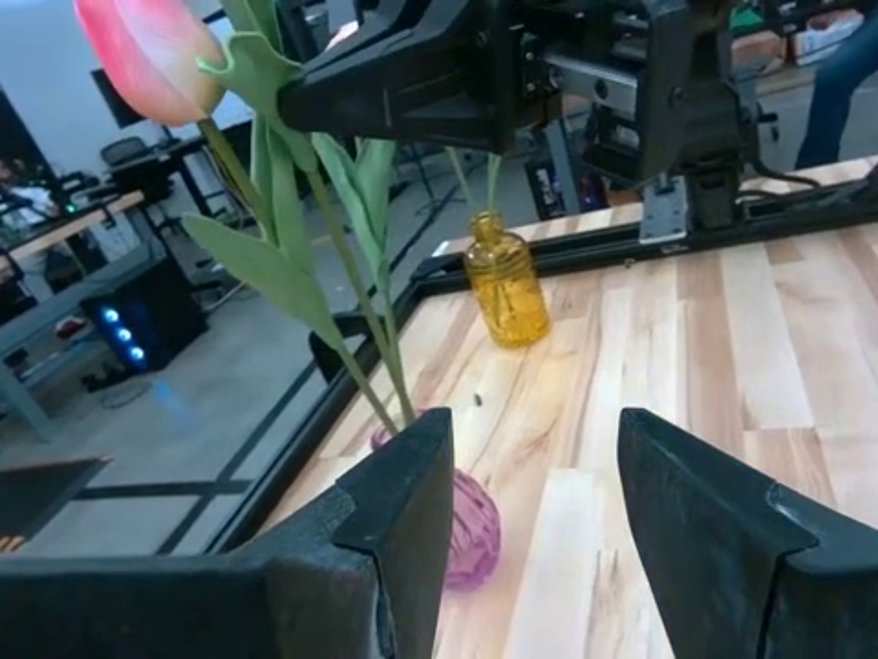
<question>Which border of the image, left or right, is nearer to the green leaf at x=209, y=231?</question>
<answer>left</answer>
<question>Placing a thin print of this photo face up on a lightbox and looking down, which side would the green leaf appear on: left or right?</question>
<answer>left</answer>
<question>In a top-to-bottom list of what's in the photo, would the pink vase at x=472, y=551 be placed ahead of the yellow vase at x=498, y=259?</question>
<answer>no</answer>
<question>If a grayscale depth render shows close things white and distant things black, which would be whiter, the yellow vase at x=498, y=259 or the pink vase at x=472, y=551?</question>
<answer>the pink vase</answer>
